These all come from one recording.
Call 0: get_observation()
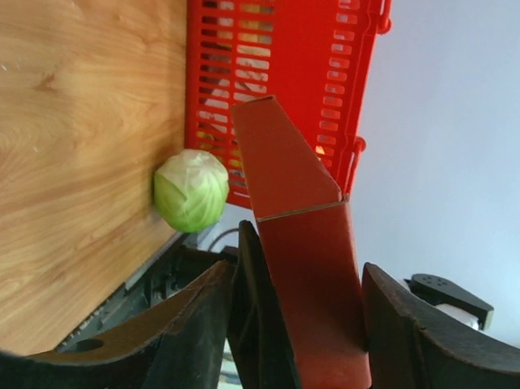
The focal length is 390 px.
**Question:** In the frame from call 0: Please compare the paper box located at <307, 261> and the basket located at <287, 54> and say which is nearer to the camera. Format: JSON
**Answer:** {"answer": "paper box"}

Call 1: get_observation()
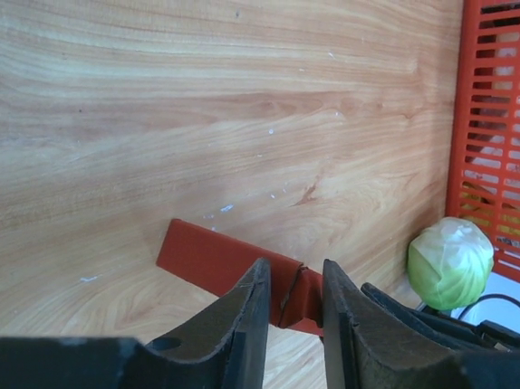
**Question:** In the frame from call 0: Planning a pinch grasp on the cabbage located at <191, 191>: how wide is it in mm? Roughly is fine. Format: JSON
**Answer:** {"answer_mm": 87}

